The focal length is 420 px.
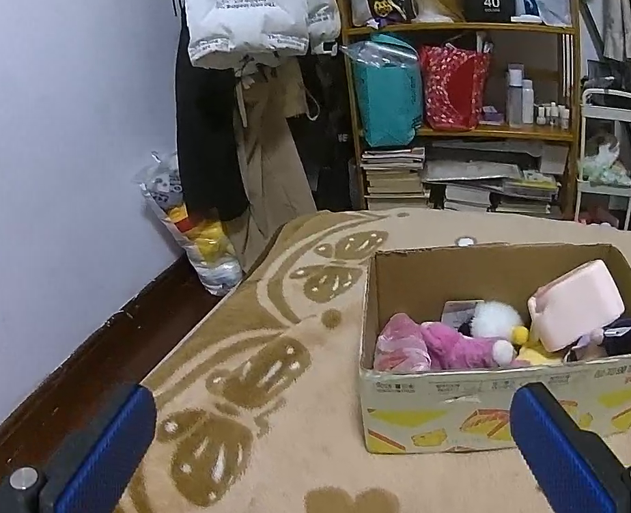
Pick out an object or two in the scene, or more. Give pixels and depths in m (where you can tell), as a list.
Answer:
- pink plush [434, 343]
- white cart [608, 154]: 1.039 m
- pale pink block-shaped cushion [578, 302]: 0.292 m
- dark purple plush [629, 337]: 0.233 m
- wooden shelf [465, 27]: 1.017 m
- open cardboard box [502, 407]

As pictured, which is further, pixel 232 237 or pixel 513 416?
pixel 232 237

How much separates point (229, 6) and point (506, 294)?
849 millimetres

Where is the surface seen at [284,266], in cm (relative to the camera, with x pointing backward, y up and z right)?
(-64.7, -1.5, -4.8)

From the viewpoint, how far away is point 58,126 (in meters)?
0.950

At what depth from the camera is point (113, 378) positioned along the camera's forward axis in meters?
1.133

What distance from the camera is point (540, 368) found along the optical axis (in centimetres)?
23.9

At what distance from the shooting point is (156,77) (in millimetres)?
1218

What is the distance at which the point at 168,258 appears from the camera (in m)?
1.410

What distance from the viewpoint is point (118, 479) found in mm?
77

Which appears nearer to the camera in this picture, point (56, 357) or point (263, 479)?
point (263, 479)

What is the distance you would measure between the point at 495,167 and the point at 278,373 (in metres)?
1.077

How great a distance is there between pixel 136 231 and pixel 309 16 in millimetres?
823

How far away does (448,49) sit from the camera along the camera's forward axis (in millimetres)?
1063

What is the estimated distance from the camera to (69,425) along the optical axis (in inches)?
38.01

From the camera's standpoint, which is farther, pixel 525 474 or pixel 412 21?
pixel 412 21

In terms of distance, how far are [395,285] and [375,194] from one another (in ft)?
3.178

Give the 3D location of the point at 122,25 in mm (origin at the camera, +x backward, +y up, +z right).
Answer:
(-1058, 710, -600)
